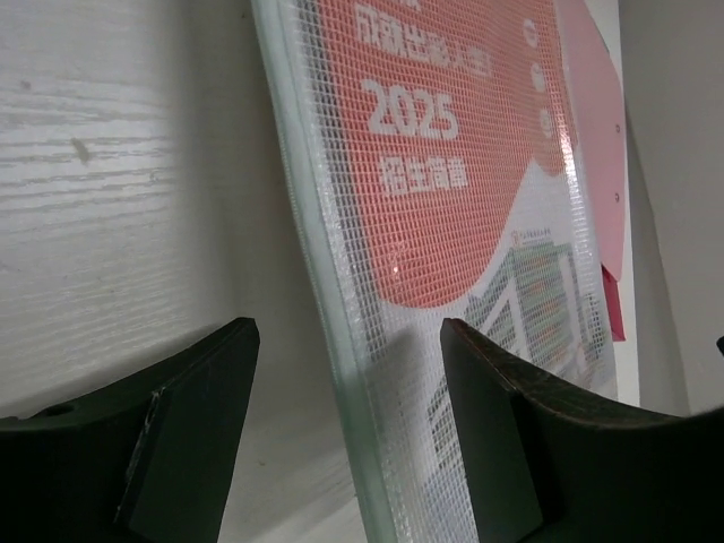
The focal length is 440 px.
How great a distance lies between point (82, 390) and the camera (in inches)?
5.04

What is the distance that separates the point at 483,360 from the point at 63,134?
0.425 ft

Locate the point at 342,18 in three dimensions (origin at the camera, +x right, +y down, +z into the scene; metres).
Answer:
(-0.008, -0.086, 0.146)

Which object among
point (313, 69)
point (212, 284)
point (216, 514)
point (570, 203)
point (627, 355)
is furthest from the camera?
point (627, 355)

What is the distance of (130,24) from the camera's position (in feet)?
0.44

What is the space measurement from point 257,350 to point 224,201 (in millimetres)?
54

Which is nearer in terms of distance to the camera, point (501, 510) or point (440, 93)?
point (501, 510)

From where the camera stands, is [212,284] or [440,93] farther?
[440,93]

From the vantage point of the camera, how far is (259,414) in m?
0.17

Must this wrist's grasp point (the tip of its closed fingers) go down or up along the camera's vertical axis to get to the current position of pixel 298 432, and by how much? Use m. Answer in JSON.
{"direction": "down", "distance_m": 0.047}

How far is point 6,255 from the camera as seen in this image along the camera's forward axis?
11.6cm

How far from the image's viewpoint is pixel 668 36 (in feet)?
1.60

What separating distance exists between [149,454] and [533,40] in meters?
0.29

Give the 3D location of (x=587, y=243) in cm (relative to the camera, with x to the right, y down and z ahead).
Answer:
(14.4, -2.2, 28.4)

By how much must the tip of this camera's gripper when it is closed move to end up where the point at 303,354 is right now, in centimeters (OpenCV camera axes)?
(-1.9, 1.5, 3.3)

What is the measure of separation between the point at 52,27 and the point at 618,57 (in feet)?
1.62

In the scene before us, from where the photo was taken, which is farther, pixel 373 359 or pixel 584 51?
pixel 584 51

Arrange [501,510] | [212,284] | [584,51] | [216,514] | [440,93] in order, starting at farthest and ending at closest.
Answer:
[584,51] > [440,93] > [212,284] > [216,514] > [501,510]

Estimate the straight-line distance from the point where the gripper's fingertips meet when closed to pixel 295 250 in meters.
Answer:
0.05

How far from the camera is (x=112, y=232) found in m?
0.13

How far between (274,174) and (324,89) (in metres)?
0.05

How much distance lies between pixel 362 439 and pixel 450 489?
2.04 inches

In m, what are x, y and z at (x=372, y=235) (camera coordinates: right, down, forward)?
(0.002, -0.014, 0.146)

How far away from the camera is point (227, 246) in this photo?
0.521 feet

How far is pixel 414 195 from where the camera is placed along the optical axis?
165mm

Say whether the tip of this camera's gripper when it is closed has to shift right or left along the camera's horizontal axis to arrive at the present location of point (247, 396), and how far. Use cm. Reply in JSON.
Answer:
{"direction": "left", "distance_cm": 3.1}

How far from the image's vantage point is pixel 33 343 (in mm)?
120
